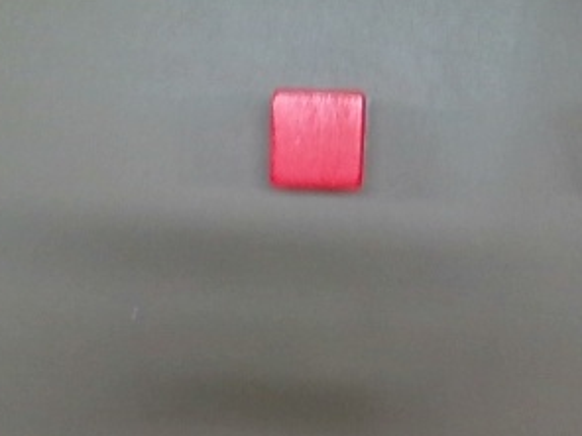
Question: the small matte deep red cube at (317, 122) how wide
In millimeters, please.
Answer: About 49 mm

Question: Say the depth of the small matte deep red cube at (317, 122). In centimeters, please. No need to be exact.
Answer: About 40 cm

